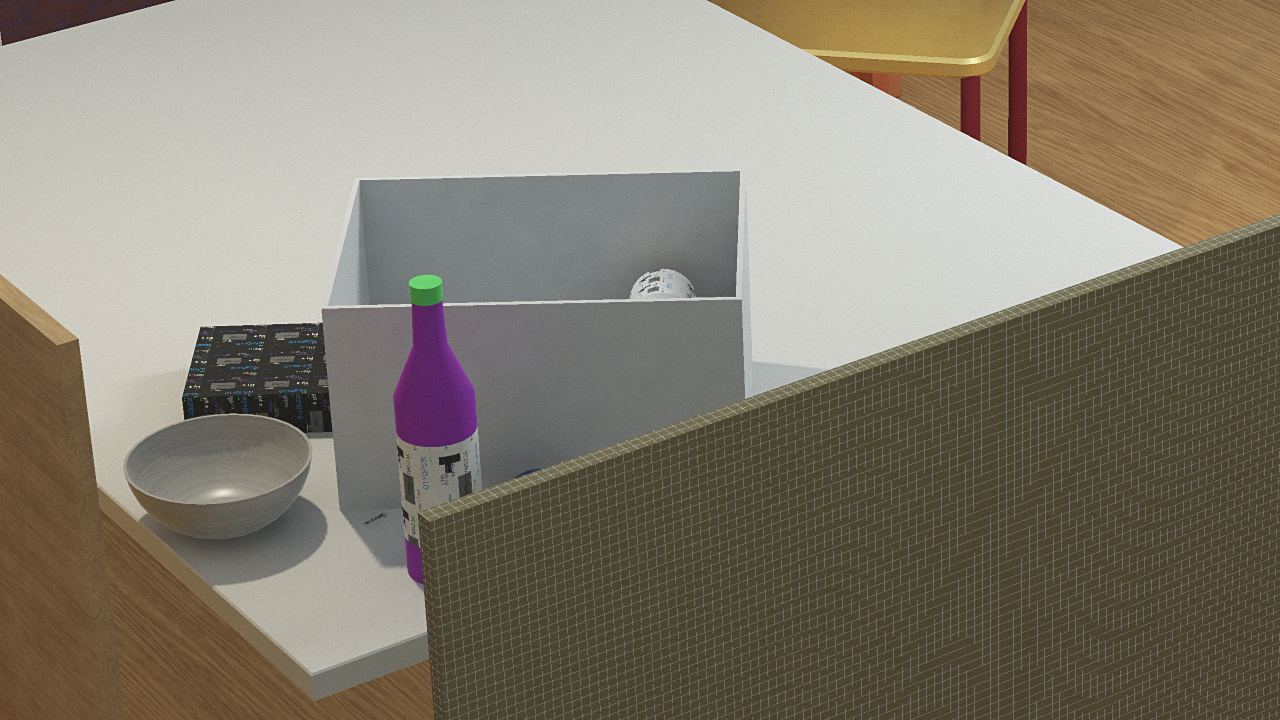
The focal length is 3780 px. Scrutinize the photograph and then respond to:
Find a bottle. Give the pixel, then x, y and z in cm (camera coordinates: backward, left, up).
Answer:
(433, 419), at (-347.0, 19.0, -5.5)

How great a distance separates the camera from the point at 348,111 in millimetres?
4573

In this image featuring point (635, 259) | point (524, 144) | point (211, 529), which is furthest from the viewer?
point (524, 144)

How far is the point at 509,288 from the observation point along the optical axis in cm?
390.4

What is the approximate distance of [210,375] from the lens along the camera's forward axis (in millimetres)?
3862

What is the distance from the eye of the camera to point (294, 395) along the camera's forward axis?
3.819m

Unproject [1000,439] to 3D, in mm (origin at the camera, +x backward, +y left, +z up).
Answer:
(-3413, -326, -72)

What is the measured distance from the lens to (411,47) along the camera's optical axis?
4.746 m

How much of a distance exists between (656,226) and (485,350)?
1.089ft

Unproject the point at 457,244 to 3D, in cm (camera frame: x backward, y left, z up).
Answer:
(-388.3, 18.8, 11.9)

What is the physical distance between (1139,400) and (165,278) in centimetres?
120.7

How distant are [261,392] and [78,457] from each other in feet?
2.117

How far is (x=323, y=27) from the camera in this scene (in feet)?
15.811

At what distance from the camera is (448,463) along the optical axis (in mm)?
3493

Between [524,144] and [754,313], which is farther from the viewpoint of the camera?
[524,144]

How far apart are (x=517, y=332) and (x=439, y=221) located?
0.312m

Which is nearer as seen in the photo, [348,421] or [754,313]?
[348,421]

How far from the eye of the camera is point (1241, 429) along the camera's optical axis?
3.586 m
